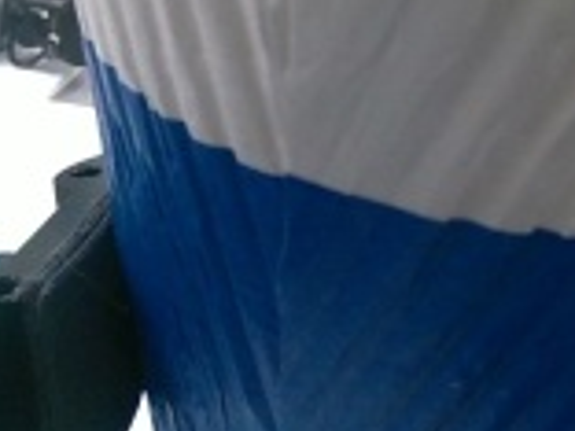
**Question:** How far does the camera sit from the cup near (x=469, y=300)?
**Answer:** Approximately 5.6 cm.

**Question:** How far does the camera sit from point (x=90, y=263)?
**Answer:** Approximately 7.9 cm.

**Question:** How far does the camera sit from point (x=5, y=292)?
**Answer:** Approximately 7.5 cm.

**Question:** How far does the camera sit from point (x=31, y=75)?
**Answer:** Approximately 194.4 cm.

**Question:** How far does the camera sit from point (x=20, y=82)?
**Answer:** Approximately 191.2 cm.

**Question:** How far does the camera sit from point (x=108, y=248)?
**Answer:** Approximately 8.2 cm.

